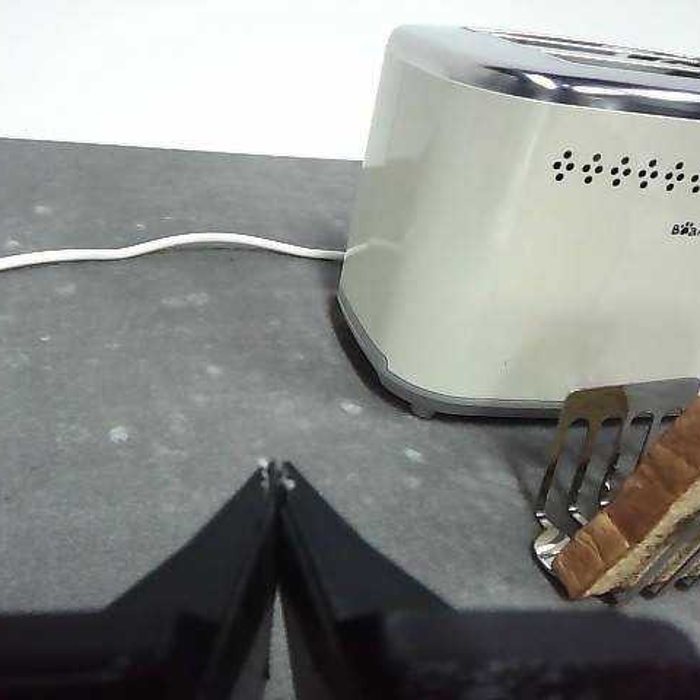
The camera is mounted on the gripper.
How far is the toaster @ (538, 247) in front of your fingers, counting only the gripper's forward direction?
0.176 metres
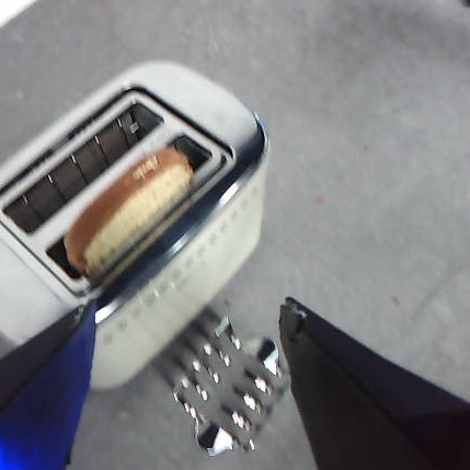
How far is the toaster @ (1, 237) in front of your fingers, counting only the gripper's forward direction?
0.218 metres
